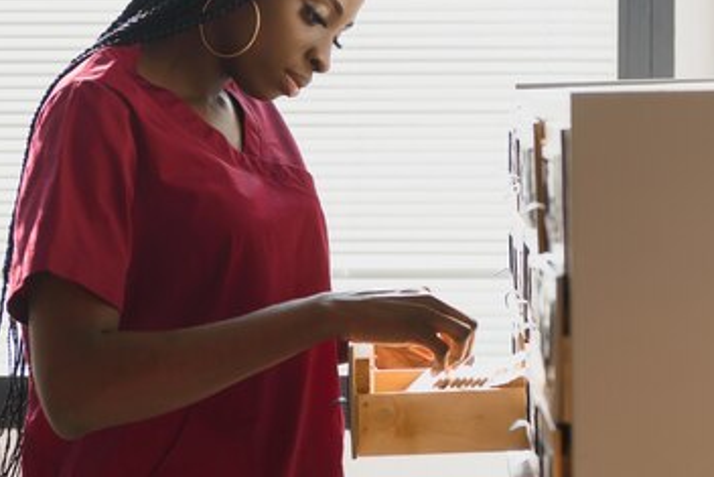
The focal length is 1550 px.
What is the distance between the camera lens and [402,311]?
45.0 inches

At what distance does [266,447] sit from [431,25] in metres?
1.07

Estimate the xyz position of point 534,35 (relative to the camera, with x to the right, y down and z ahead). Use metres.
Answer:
(0.26, -0.29, 2.24)

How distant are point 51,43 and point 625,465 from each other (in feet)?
4.83

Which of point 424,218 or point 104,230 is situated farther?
point 424,218

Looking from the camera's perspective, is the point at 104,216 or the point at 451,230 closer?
the point at 104,216

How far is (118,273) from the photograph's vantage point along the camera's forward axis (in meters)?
1.18

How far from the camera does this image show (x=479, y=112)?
2241 millimetres

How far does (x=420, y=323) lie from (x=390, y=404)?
12 cm

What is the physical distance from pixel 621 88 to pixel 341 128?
112 centimetres

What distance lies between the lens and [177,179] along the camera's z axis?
48.9 inches

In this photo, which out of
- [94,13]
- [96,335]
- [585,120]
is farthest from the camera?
[94,13]

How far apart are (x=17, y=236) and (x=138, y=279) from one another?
0.10m

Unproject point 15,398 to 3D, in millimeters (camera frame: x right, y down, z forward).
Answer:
(-359, 168, 1632)

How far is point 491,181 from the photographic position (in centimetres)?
225

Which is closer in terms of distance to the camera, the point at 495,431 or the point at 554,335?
the point at 554,335

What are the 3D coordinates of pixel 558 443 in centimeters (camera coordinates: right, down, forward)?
(13, 13, 101)

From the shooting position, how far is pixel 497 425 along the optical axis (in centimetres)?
127

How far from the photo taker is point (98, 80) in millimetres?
1237

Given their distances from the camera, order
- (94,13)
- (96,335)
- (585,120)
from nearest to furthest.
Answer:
(585,120) → (96,335) → (94,13)

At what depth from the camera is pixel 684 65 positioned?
7.28 ft

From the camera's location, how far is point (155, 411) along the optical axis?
116 centimetres

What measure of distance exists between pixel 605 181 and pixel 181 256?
0.41 metres
